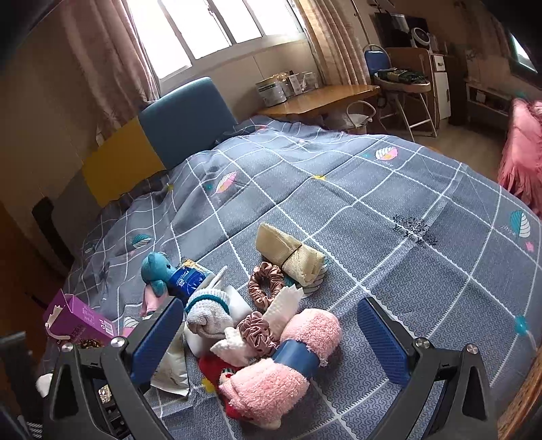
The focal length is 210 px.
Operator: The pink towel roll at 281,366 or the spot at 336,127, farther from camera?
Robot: The spot at 336,127
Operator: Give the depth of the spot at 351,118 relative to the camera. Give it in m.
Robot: 0.816 m
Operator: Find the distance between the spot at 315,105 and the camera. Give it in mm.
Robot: 740 mm
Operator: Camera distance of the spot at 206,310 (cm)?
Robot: 20.1 cm
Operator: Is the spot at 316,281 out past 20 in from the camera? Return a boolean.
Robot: False
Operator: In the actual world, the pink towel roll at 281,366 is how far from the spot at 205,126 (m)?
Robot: 0.926 m
